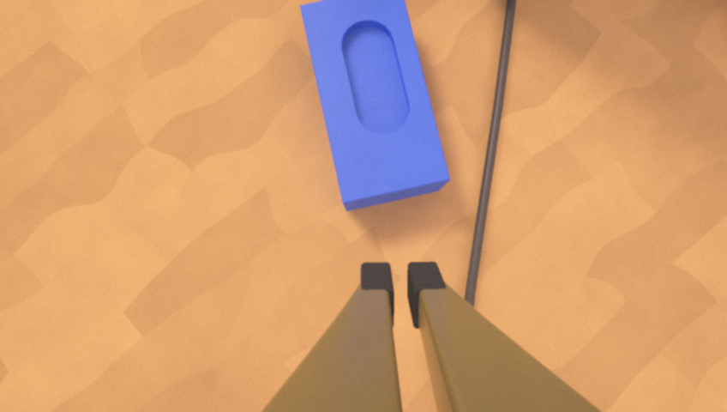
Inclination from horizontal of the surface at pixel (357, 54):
0°
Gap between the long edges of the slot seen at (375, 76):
22 mm
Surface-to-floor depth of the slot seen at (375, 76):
5 mm
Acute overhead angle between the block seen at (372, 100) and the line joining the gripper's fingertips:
78°
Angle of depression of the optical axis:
83°
